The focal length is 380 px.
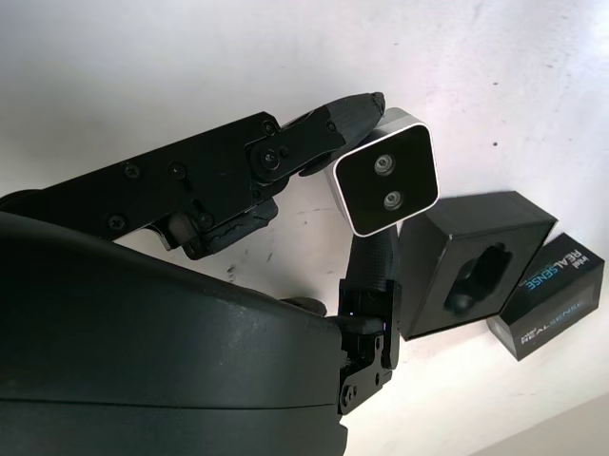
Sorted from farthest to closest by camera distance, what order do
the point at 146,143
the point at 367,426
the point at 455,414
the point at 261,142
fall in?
the point at 455,414, the point at 367,426, the point at 146,143, the point at 261,142

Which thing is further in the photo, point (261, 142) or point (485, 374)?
point (485, 374)

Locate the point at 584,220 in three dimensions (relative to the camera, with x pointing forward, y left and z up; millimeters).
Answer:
(324, -238, 7)

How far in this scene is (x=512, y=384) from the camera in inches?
21.24

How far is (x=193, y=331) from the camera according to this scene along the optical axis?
0.062 metres

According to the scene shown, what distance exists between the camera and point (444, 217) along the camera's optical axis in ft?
0.699

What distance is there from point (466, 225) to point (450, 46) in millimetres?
93

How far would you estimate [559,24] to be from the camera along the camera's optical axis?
0.191 m

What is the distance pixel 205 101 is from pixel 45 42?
0.175ft

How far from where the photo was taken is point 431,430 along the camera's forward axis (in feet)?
1.736

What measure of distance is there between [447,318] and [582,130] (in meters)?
0.156

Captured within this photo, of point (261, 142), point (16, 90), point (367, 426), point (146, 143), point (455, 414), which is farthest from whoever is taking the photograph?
point (455, 414)

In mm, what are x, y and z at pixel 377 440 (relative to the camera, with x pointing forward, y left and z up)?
(470, -83, -268)

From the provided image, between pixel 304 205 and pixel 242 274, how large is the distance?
5.4 cm

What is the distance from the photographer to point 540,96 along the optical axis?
0.707 feet

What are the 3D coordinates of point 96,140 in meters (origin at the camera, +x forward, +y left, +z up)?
(0.143, 0.083, 0.034)

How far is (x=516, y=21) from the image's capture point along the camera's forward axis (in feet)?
0.591

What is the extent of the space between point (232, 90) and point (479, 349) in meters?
0.387

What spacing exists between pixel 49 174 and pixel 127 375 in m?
0.125

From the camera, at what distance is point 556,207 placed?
293mm

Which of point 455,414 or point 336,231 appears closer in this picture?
point 336,231

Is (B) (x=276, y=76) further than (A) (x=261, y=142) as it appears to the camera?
Yes

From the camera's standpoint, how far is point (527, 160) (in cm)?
24.5
